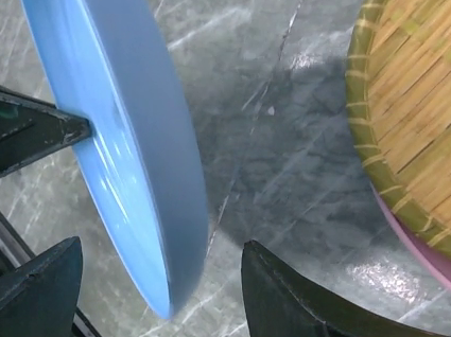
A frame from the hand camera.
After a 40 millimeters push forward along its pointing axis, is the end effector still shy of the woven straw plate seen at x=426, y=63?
Yes.
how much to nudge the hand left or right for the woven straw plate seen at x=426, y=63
11.5 centimeters to the right.
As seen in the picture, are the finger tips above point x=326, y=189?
No.
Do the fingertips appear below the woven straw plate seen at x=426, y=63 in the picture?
Yes.
